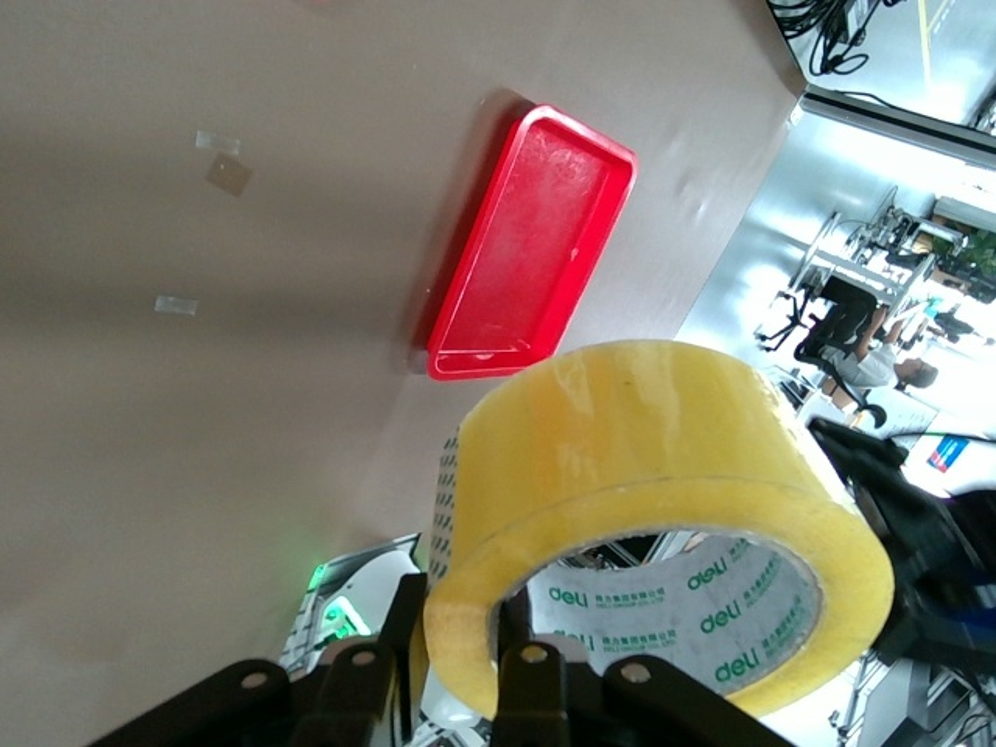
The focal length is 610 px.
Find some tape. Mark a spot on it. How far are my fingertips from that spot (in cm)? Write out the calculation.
Where the fingertips would meet: pixel (465, 608), depth ≈ 16.4 cm
Tape: pixel (620, 439), depth ≈ 12.7 cm
Forward = object depth - fingertip depth = 12.7 - 16.4 = -3.7 cm
Right of the fingertips ≈ 3.5 cm
Down from the fingertips ≈ -5.0 cm
Distance = √(forward² + right² + down²) = √((-3.7)² + 3.5² + (-5.0)²) = 7.1 cm
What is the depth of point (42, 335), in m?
0.426
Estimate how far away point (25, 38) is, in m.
0.341
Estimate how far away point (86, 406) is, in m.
0.476
